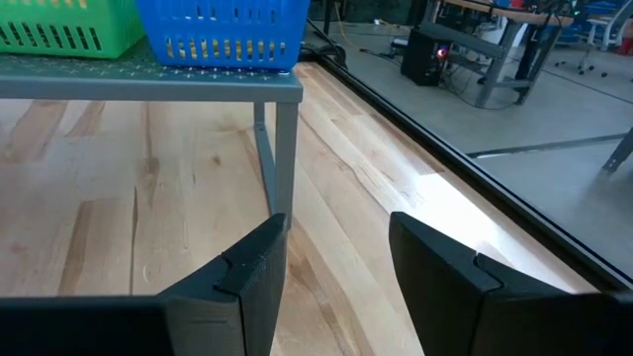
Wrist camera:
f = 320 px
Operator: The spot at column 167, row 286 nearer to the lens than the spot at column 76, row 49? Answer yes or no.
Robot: no
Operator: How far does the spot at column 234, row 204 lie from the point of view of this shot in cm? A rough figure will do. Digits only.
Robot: 31
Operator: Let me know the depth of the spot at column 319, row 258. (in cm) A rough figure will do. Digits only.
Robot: 27
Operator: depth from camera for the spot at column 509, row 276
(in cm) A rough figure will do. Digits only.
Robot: 7
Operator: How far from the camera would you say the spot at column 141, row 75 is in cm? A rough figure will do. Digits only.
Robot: 19
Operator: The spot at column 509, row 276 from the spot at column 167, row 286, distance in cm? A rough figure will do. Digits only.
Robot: 23
